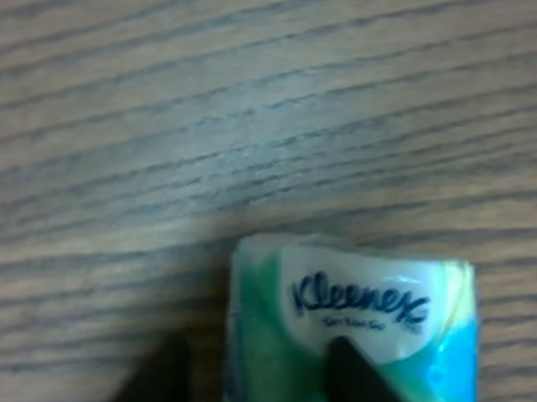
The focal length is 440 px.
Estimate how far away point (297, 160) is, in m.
0.116
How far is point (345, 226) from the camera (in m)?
0.115
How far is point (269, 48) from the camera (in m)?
0.119
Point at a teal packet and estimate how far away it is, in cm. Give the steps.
Pixel: (320, 290)
Edges: (227, 337), (477, 344)
Size in the image = sqrt((477 - 227)**2 + (344 - 337)**2) = 250 px
Actual size ~ 5.1 cm
Depth = focal length * actual size / size in the image = 440 * 5.1 / 250 = 9.0 cm
